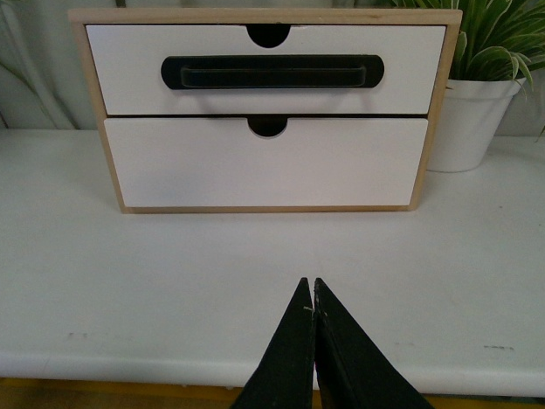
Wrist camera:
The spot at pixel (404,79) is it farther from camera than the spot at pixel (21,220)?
no
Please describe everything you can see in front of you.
A small wood-framed unit with two white drawers, one above the other, stands on a white surface, and a long black handle-like piece is on the upper drawer front. To its right is a white pot holding a green, grassy plant, with a pale backdrop behind. My dark, pointed gripper fingers reach in from the bottom of the view.
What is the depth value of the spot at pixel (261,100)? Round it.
0.33 meters
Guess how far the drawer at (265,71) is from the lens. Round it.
0.30 meters
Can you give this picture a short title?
Small drawer unit on a white tabletop
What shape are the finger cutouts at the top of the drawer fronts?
They are roughly half-circles, with the rounded side facing down.
